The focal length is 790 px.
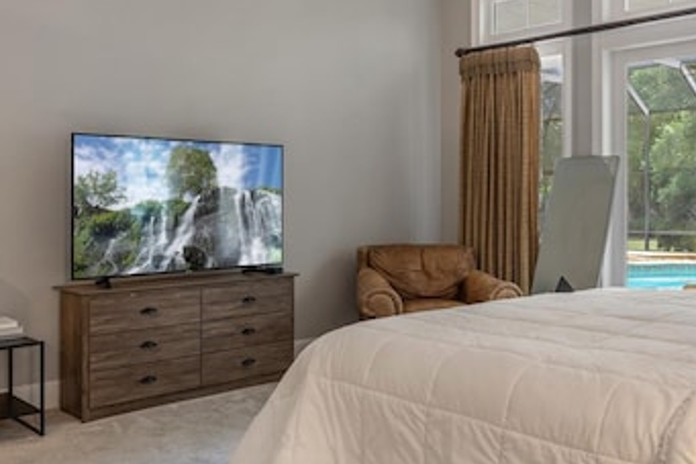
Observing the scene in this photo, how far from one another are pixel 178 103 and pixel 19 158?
1.03 meters

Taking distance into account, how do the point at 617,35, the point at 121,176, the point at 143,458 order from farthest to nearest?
the point at 617,35, the point at 121,176, the point at 143,458

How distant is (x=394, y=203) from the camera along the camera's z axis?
6.18 metres

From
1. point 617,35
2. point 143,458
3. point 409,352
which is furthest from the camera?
point 617,35

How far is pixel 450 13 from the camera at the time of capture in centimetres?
634

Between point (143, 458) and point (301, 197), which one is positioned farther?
point (301, 197)

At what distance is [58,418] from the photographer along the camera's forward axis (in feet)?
14.2

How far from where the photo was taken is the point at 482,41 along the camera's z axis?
6146 millimetres

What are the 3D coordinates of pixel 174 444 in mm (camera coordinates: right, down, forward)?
(-825, 1002, 3876)

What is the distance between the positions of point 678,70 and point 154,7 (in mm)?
3361

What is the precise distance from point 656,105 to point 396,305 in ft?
7.10

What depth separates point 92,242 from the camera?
14.2 feet

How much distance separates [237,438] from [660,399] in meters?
2.66

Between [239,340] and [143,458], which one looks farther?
[239,340]

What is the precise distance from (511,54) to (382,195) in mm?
1432

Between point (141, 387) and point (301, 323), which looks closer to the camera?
point (141, 387)

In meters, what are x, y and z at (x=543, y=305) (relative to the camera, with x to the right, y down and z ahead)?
(0.70, 0.26, 2.84)

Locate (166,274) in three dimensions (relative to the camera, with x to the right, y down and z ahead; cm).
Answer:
(-106, 24, 468)

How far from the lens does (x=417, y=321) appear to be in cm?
251

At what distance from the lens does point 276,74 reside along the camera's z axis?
17.7ft

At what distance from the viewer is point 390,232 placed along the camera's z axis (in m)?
6.17

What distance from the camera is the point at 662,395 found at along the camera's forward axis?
5.50 feet

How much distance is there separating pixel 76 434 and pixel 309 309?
201 centimetres
